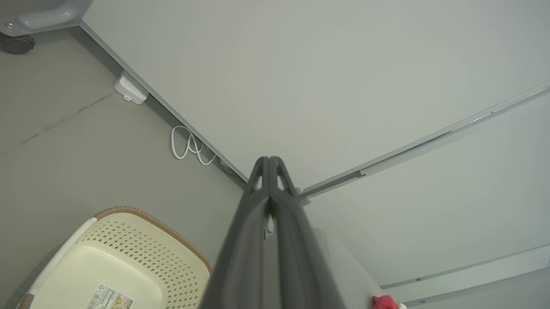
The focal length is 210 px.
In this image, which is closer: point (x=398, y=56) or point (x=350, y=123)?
Point (x=398, y=56) is closer.
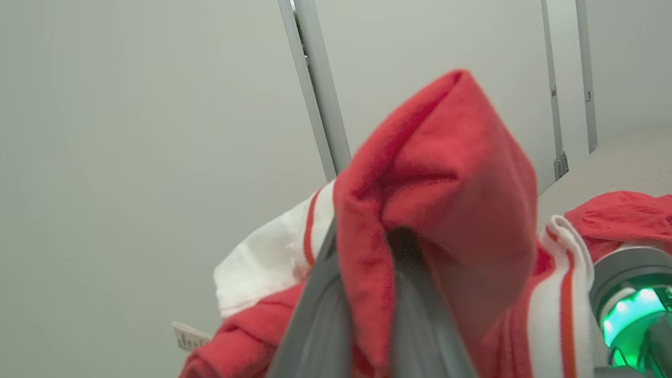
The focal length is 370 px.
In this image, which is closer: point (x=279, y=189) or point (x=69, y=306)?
Point (x=69, y=306) is closer.
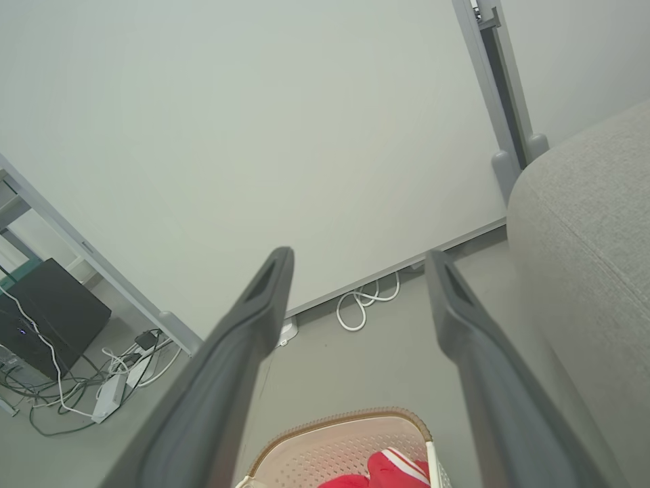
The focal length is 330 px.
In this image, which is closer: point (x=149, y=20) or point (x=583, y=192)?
Point (x=583, y=192) is closer.
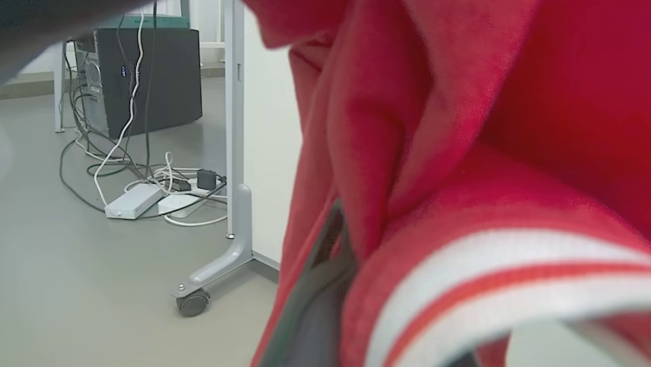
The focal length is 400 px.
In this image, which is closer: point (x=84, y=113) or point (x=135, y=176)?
Point (x=135, y=176) is closer.
